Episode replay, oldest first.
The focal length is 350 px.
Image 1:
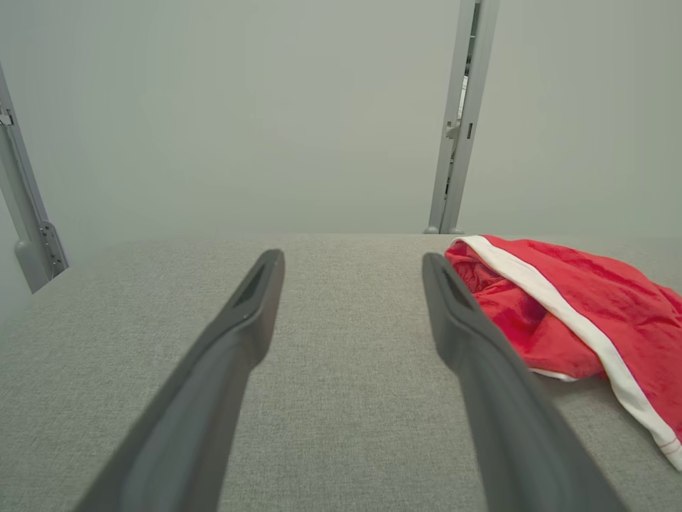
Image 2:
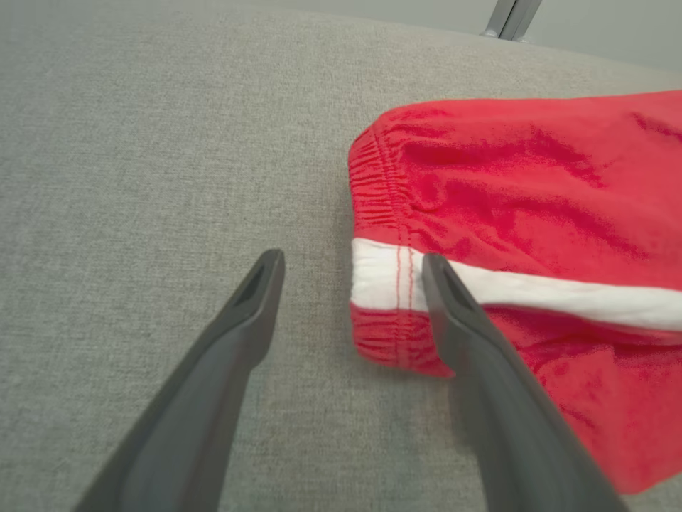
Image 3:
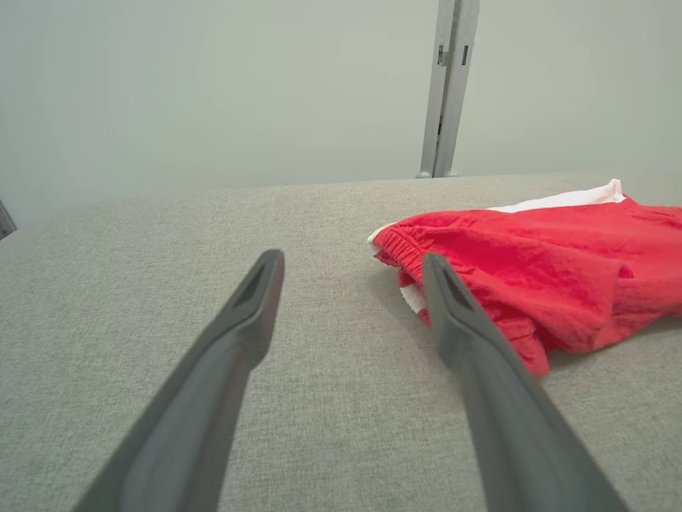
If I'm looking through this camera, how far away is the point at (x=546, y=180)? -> Approximately 0.448m.
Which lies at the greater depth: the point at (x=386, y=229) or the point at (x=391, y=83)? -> The point at (x=391, y=83).
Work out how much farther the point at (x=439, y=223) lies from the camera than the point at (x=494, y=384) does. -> Approximately 0.176m.
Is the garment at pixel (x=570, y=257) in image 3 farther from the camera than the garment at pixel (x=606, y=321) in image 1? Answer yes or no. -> No.
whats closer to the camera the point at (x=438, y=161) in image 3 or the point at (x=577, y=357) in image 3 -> The point at (x=577, y=357) in image 3.
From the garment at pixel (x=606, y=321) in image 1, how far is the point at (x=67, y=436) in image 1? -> Approximately 0.413m.
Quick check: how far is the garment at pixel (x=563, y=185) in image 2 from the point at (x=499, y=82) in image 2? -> Approximately 0.151m.
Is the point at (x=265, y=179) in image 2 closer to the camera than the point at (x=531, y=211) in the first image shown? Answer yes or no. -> Yes.
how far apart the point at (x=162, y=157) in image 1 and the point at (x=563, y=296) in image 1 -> Approximately 0.831m.
